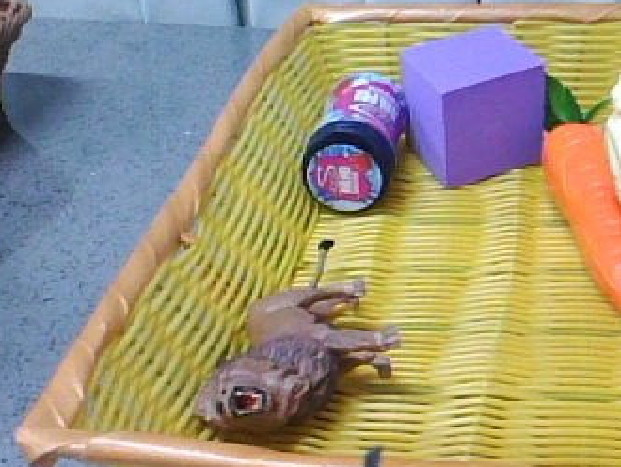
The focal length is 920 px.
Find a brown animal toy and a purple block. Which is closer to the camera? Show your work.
Brown animal toy: at (288, 364), depth ≈ 34.2 cm
Purple block: at (475, 102), depth ≈ 48.1 cm
Compare the depths: 34.2 < 48.1
Closer: brown animal toy
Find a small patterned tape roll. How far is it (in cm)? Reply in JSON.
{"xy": [354, 142], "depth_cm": 46.9}
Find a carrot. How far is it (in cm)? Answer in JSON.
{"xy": [599, 223], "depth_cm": 43.5}
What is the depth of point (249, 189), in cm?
46.0
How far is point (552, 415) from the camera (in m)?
0.363
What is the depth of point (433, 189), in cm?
51.3
